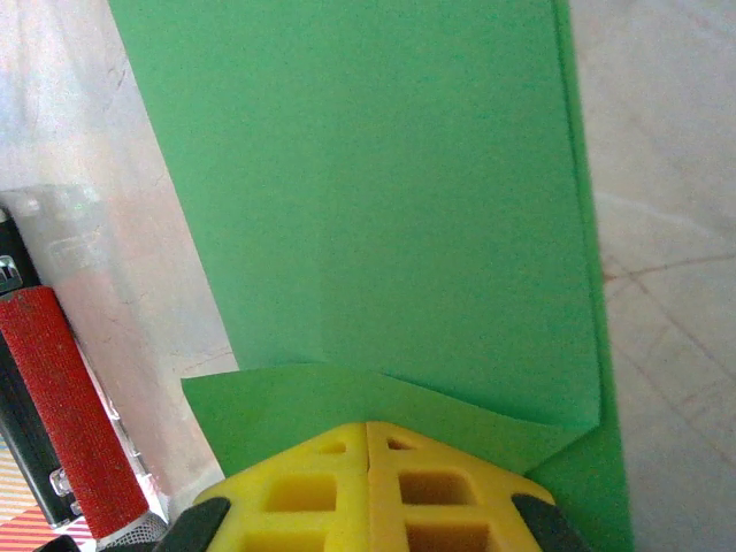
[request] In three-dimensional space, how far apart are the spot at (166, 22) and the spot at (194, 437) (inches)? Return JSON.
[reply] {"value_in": 6.5}
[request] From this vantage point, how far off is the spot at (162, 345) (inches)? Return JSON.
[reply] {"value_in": 7.2}
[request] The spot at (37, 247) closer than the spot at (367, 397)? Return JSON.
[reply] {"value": false}
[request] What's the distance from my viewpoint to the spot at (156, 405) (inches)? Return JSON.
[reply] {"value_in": 9.0}
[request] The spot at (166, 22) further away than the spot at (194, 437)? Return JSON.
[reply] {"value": false}
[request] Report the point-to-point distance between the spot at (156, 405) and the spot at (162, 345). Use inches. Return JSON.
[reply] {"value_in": 2.5}
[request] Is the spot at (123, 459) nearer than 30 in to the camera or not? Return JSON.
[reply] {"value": true}
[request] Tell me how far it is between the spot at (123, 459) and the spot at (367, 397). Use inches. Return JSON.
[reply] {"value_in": 12.5}
